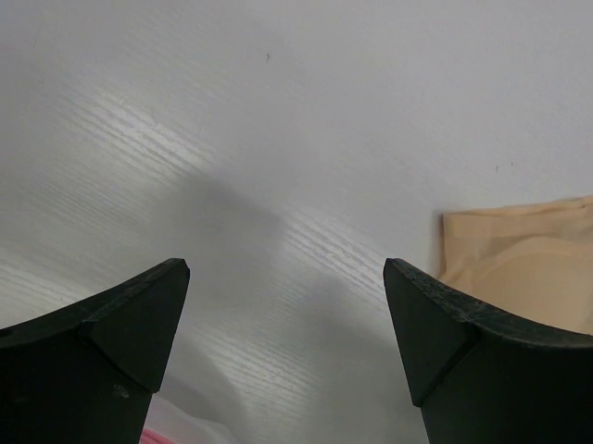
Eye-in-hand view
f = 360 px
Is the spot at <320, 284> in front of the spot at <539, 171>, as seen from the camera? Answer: yes
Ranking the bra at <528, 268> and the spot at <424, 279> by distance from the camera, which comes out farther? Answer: the bra at <528, 268>
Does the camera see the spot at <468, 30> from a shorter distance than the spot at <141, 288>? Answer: no
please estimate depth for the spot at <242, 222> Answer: 21.6 centimeters
